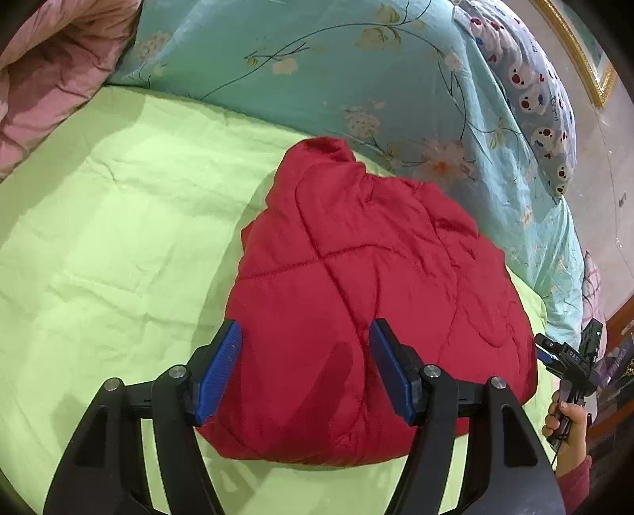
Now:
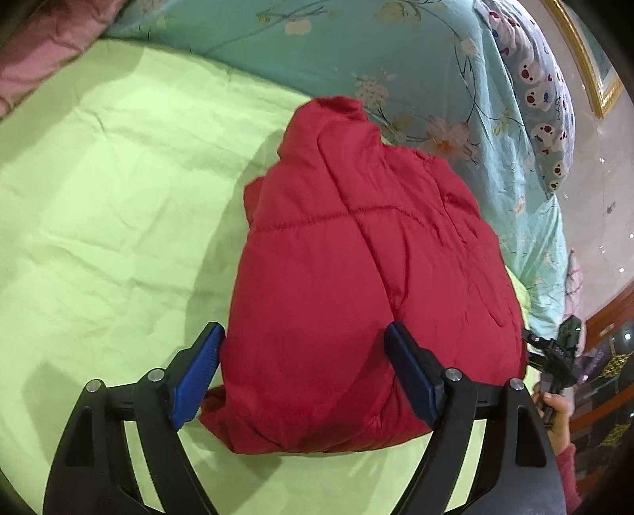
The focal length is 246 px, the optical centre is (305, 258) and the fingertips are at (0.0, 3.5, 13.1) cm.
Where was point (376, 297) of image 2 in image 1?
[344, 331]
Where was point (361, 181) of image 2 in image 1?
[334, 225]
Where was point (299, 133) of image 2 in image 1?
[283, 180]
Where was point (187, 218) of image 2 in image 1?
[192, 261]
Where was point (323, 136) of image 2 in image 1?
[301, 184]
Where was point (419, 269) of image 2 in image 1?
[390, 303]
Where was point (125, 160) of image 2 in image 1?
[136, 210]
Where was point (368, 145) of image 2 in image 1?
[348, 185]
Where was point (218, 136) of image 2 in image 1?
[217, 182]
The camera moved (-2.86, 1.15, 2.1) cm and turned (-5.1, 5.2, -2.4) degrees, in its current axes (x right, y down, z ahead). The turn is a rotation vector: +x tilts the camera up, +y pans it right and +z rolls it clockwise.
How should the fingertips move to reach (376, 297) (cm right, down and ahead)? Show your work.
Same point in image 1: (344, 331)
Lens distortion: small
With the camera's turn undone = (344, 331) rotated by (5.1, -5.2, 2.4) degrees = (318, 308)
Disparity in x = 318 - 376 = -58 px
Pixels from centre = 318 - 305 = 13 px
Depth = (focal length * move right - pixels from centre * move ahead) / disparity = (246 * (-2.86) - 13 * 2.1) / (-58) = (-703.56 - 27.3) / (-58) = -730.86 / (-58) = 12.6 cm
Right of the camera ≈ 3.8 cm
Down from the camera ≈ 2.0 cm
From the fingertips = (right, down, depth) - fingertips = (3.8, 2.0, 12.6) - (0.0, 3.5, 13.1) = (3.8, -1.5, -0.5) cm
If I closed now, would that point be between the fingertips? maybe
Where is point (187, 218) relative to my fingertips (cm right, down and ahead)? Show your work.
Same point in image 1: (192, 261)
Lens distortion: small
With the camera's turn undone = (192, 261) rotated by (5.1, -5.2, 2.4) degrees = (164, 233)
Disparity in x = 164 - 187 = -23 px
Pixels from centre = 164 - 305 = -141 px
Depth = (focal length * move right - pixels from centre * move ahead) / disparity = (246 * (-2.86) - (-141) * 2.1) / (-23) = (-703.56 - (-296.1)) / (-23) = -407.46 / (-23) = 17.7 cm
Right of the camera ≈ -9.3 cm
Down from the camera ≈ -3.2 cm
From the fingertips = (right, down, depth) - fingertips = (-9.3, -3.2, 17.7) - (0.0, 3.5, 13.1) = (-9.3, -6.7, 4.6) cm
If I closed now, would that point be between the fingertips? no
